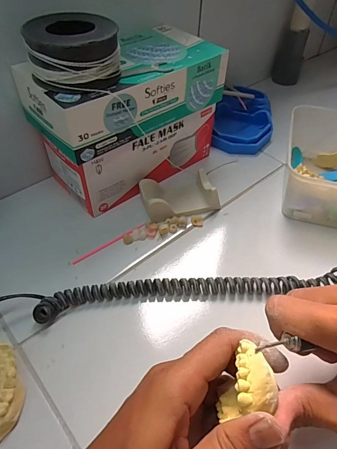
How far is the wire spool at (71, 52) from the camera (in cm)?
29.9
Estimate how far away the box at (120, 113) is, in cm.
36.1
